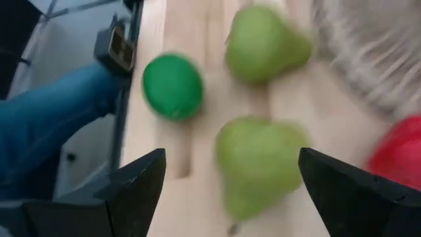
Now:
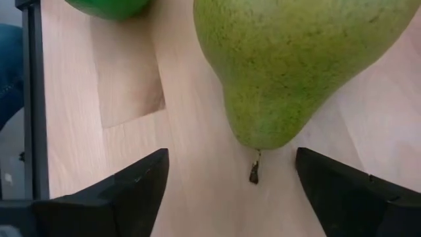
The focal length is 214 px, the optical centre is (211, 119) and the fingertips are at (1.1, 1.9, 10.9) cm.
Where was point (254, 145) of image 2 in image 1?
[236, 215]
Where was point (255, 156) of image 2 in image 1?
[236, 221]
